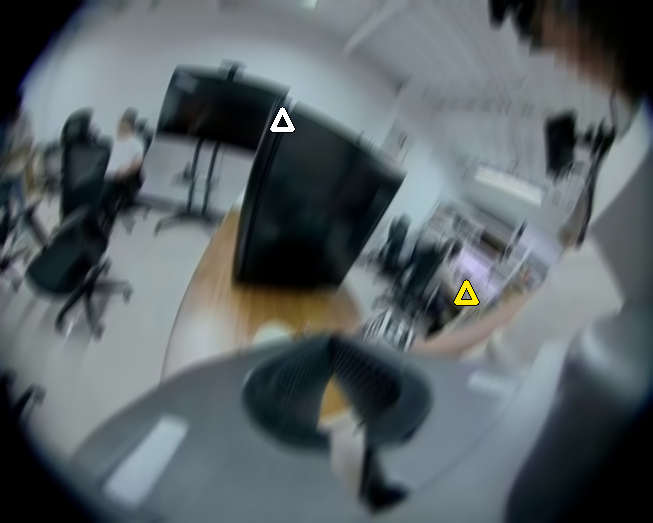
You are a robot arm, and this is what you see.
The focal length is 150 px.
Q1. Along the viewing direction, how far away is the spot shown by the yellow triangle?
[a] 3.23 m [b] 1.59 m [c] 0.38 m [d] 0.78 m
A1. [b] 1.59 m

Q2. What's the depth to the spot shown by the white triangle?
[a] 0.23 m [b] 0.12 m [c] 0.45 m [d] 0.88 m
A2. [a] 0.23 m

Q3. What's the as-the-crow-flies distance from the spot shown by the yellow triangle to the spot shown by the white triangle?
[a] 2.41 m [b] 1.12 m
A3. [a] 2.41 m

